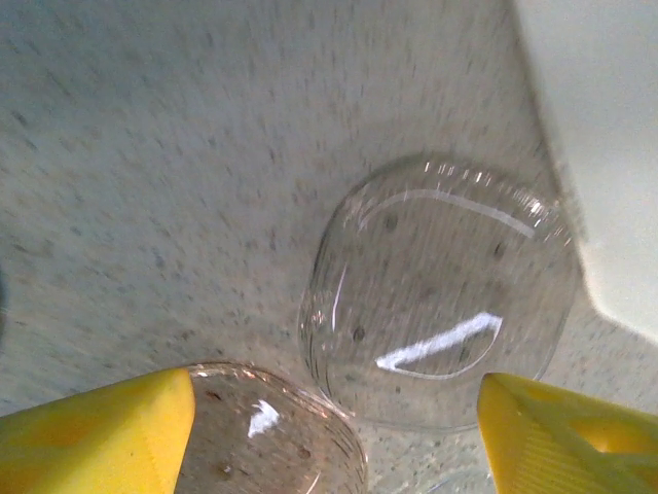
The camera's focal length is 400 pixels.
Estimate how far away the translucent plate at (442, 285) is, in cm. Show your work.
Actual size ≈ 15.4 cm
Edges: (399, 426), (478, 166)
Size in the image = √((478 - 399)² + (426 - 166)²) = 272 px
Distance from the camera = focal length × actual size / size in the image = 400 × 15.4 / 272 = 22.6 cm
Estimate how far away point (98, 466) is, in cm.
5.9
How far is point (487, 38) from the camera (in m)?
0.197
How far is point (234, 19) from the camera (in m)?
0.176
